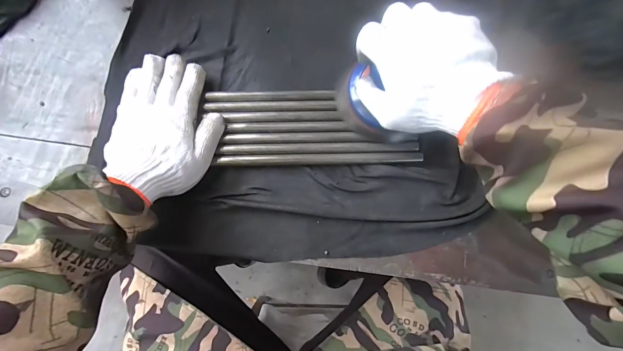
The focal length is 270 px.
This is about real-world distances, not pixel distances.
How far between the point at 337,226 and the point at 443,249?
0.133m

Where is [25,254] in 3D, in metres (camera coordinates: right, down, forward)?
(-0.206, 0.057, 0.198)

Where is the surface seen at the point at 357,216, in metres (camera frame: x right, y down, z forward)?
(0.056, 0.050, 0.332)

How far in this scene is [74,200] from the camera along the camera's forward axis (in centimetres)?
23.8

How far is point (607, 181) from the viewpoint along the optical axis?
17.0 cm

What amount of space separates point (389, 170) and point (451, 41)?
156 millimetres

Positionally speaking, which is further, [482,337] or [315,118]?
[482,337]

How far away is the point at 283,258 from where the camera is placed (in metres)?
0.324

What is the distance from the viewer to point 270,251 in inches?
12.73

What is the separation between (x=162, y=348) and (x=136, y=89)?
0.338 metres

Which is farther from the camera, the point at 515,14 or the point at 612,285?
the point at 515,14

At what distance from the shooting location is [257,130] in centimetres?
34.4

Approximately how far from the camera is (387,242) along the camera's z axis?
0.331 metres

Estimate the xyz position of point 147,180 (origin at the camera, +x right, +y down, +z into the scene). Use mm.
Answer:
(-164, 5, 275)

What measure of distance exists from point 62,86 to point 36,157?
96mm

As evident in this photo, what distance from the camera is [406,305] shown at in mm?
412

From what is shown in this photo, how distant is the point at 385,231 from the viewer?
33.3 centimetres

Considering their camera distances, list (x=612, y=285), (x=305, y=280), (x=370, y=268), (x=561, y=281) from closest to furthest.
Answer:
1. (x=612, y=285)
2. (x=561, y=281)
3. (x=370, y=268)
4. (x=305, y=280)

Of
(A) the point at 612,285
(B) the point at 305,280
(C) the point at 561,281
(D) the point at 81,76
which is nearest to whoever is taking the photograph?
(A) the point at 612,285

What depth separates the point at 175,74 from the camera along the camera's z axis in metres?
0.336

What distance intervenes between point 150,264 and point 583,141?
0.486 m

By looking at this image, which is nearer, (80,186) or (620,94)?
(80,186)

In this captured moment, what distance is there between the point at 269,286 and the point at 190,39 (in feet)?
2.720
